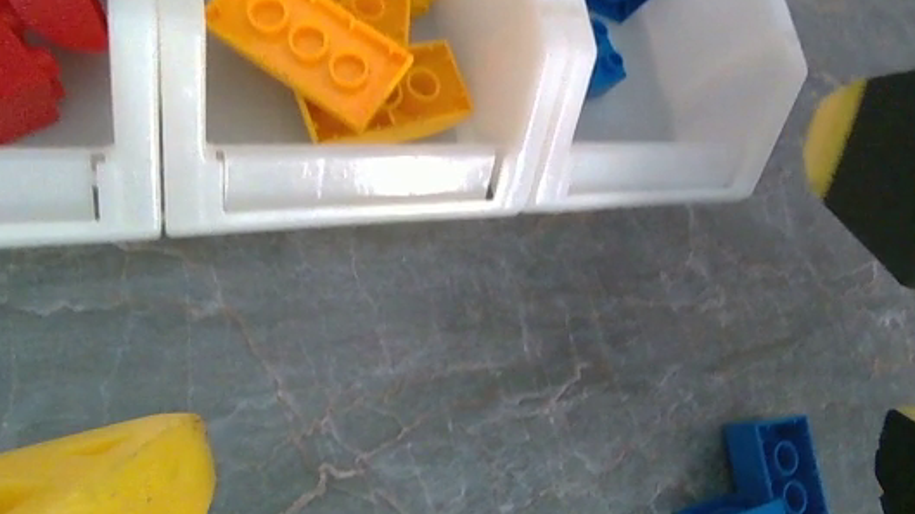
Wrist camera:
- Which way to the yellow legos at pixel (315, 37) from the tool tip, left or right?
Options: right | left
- left
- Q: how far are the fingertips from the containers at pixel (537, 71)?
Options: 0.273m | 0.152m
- 0.152m
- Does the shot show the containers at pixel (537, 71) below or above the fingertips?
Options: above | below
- above
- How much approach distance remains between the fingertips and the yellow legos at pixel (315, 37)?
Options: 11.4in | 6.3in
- 6.3in
